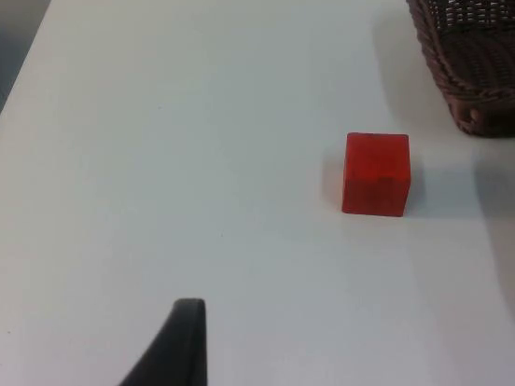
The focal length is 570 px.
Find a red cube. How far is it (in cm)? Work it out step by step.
Pixel: (377, 178)
Opposite edges: (375, 214), (378, 134)
Span in pixels = √((378 − 375)² + (214 − 134)²) = 80 px
Real span ≈ 6.6 cm
Depth = focal length × real span ÷ span in pixels = 570 × 6.6 ÷ 80 = 47.0 cm
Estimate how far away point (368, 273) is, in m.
0.443
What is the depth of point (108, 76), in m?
0.625
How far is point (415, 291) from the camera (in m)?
0.430
